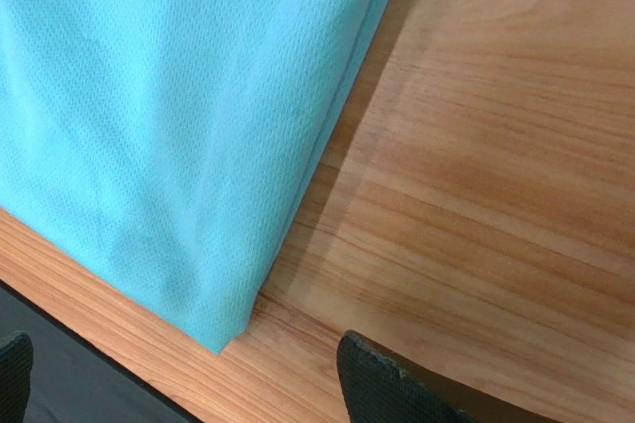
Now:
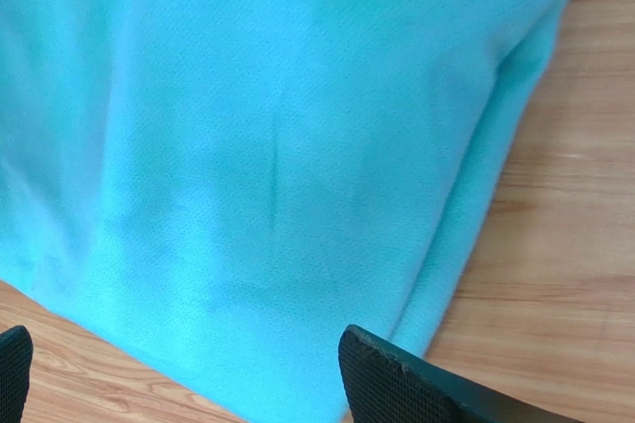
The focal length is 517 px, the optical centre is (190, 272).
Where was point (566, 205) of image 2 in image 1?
out of view
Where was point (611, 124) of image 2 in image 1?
out of view
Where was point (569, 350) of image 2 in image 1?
out of view
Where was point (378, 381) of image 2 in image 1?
on the gripper
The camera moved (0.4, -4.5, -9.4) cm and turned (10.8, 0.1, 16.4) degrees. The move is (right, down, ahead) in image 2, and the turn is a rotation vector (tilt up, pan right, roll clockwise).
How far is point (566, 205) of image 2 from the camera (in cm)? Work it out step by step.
Same point in image 1: out of view, so can't triangulate
Estimated depth ≈ 16.8 cm
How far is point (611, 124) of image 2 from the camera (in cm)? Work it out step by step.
Same point in image 1: out of view, so can't triangulate
Estimated depth ≈ 15.6 cm
